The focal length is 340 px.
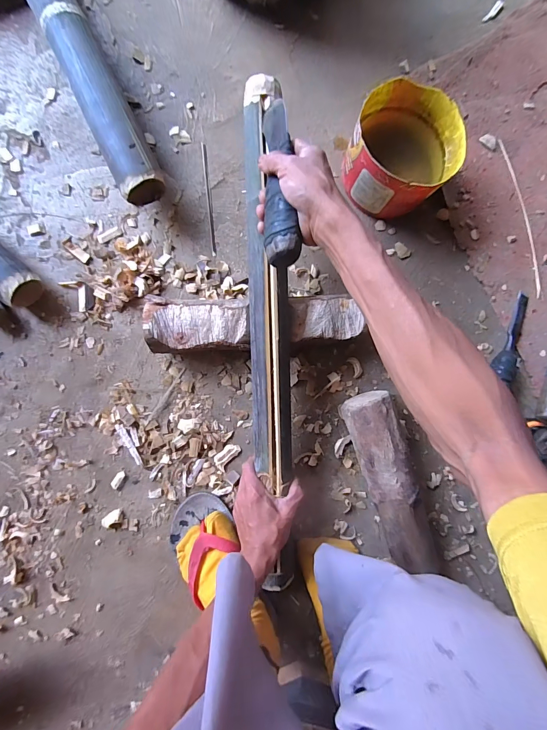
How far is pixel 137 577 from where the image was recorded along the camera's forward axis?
496mm

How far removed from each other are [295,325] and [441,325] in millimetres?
224

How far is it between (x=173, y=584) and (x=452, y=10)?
3.338ft

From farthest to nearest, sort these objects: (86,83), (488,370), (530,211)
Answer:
(530,211)
(86,83)
(488,370)

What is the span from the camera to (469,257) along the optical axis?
21.94 inches

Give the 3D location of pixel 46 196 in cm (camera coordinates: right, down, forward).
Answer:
(-33.5, -24.7, 50.5)

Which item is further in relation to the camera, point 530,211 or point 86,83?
point 530,211

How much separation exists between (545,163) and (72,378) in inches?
32.62

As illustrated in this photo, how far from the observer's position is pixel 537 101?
573mm

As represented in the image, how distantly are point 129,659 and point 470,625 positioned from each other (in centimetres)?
52.1

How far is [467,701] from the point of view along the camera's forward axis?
5.79 inches

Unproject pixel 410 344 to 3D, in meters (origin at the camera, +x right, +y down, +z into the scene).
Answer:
(0.110, -0.017, 0.276)

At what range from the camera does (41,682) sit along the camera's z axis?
48.4cm

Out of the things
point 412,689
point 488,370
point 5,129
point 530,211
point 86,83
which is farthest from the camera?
point 530,211

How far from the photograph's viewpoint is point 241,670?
0.24 meters

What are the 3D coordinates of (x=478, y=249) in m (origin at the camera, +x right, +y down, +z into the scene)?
(0.332, -0.187, 0.556)

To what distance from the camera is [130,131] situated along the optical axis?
1.484 feet

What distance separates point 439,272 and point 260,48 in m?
0.45

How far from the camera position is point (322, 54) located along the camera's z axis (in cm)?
55.5

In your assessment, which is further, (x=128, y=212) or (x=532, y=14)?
(x=532, y=14)

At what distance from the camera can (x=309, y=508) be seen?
0.52 meters

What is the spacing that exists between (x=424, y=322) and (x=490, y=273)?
387 millimetres

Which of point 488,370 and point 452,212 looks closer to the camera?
point 488,370
